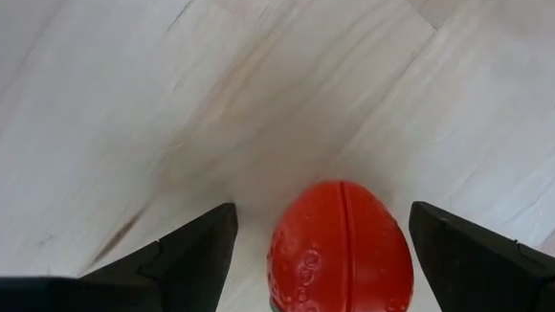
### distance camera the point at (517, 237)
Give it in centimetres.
12.5

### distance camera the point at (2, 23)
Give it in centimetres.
9.1

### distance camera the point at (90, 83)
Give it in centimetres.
9.7

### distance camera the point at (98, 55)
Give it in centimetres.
9.5

